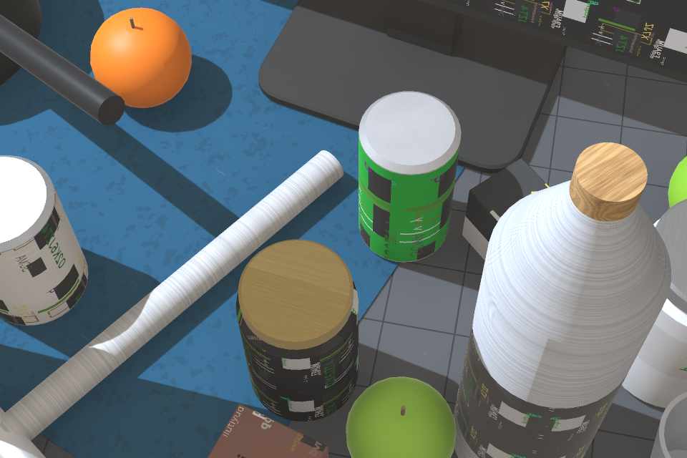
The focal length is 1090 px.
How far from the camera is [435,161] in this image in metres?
0.691

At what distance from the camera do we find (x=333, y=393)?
2.298 feet

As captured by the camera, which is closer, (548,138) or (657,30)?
(657,30)

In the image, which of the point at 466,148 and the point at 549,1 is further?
the point at 466,148

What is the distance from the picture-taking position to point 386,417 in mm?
666

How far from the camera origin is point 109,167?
0.838 meters

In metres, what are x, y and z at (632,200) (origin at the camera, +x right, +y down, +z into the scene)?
(0.120, -0.012, 0.454)

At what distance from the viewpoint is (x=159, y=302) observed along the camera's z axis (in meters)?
0.749

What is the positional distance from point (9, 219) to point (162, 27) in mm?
213

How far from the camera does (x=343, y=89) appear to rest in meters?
0.861

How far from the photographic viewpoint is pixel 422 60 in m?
0.875

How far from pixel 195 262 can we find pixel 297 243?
13.4cm

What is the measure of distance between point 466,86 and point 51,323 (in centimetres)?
36.2

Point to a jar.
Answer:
(299, 329)

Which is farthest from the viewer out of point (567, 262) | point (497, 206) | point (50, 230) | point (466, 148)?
point (466, 148)

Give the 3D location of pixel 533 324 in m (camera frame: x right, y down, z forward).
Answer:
(0.088, 0.044, 0.507)

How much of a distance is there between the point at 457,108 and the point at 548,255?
375 mm

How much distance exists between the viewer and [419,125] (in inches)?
27.72

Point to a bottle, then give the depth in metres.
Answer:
(561,312), 0.498 metres
